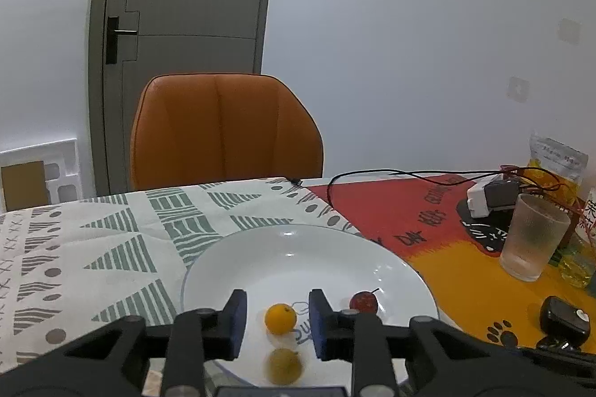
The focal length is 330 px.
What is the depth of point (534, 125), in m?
0.568
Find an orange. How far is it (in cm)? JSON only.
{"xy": [279, 320], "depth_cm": 24.8}
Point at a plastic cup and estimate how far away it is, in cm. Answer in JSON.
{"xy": [537, 227], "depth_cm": 32.7}
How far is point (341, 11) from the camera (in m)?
1.057
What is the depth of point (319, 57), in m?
1.238
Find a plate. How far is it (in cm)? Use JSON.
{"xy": [277, 263], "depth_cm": 32.3}
